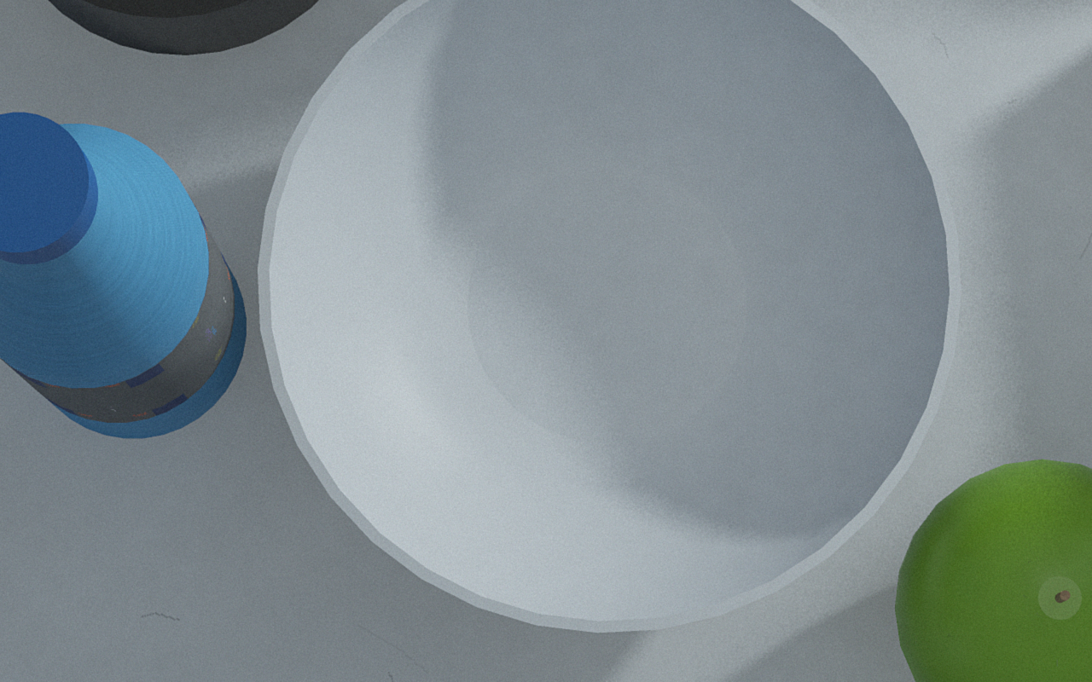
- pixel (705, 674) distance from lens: 1041 mm
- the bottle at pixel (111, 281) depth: 882 mm
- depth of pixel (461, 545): 1018 mm
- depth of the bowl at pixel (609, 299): 1050 mm
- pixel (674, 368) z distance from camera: 1047 mm
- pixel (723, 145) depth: 1052 mm
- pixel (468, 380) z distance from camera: 1047 mm
